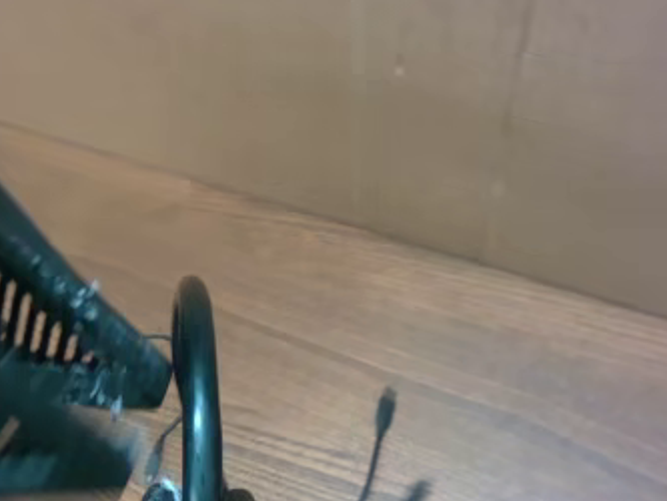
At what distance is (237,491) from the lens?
87mm

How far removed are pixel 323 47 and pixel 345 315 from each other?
0.273 m

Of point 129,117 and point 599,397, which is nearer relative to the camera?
point 599,397

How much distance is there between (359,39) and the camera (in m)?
0.597

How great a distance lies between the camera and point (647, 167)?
57.4 centimetres

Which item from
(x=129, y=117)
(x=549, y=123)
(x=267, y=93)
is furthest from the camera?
(x=129, y=117)

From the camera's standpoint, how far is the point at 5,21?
2.607 ft

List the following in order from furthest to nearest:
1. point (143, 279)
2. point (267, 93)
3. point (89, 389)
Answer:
point (143, 279) > point (267, 93) > point (89, 389)

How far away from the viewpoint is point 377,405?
2.083 feet

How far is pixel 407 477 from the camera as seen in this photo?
58.9 cm

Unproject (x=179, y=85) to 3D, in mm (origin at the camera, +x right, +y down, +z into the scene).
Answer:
(-179, -191, 741)

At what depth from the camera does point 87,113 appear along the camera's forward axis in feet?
2.825

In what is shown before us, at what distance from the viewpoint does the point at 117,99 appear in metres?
0.809

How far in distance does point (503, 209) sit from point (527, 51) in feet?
0.560

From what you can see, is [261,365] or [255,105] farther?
[255,105]

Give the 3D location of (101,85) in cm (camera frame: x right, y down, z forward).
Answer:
(-29.7, -21.3, 80.3)

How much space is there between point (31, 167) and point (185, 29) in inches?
15.31

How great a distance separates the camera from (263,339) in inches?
27.14

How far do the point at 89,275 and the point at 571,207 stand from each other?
1.744ft

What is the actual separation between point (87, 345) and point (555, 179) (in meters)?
0.541

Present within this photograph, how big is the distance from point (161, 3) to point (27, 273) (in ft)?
1.939

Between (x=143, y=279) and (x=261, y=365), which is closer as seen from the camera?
(x=261, y=365)

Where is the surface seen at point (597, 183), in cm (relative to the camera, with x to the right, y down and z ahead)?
(22.1, -5.6, 60.4)
